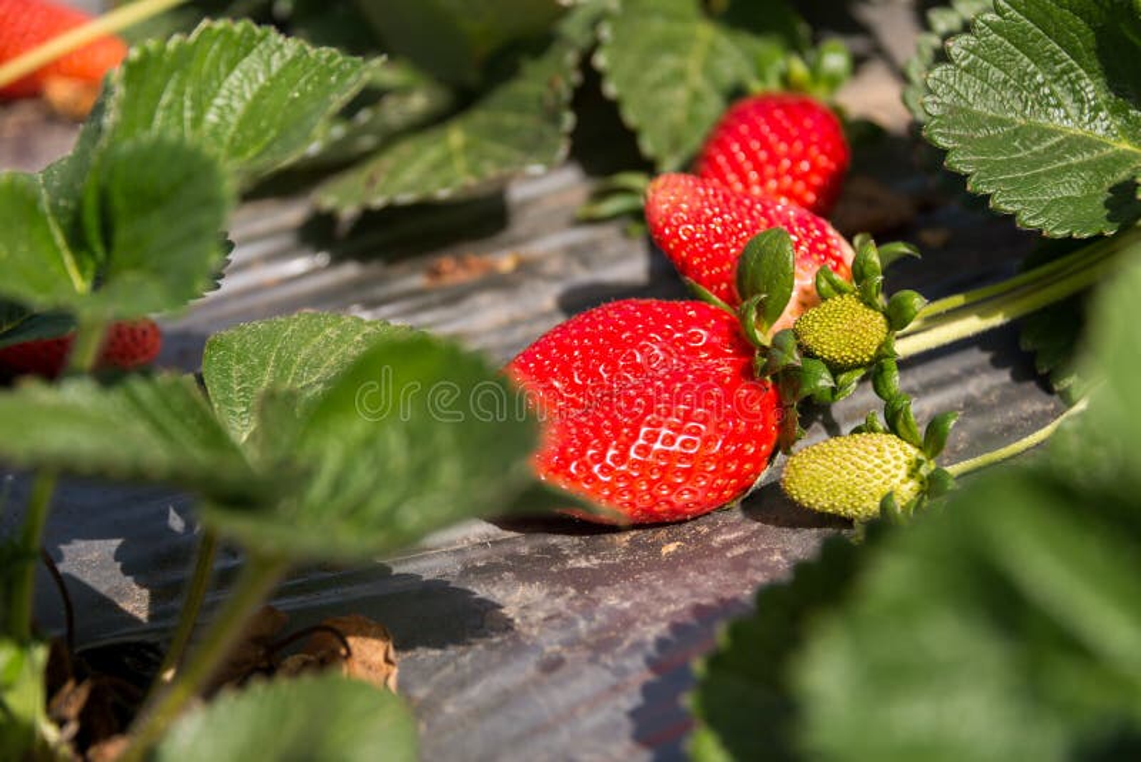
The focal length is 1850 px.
Taking the green leaf at (390, 454) as the reference, the green stem at (1001, 308) is farther away by 9.2 cm.
The z-distance from the camera to the ripe red strawberry at (649, 408) is 27.8 cm.
Of the thin plant stalk at (32, 554) and the unripe green strawberry at (855, 474), the more remote from the camera is the unripe green strawberry.
Going straight from the green leaf at (390, 454) to the green stem at (1001, 308) covers 13.1 cm.
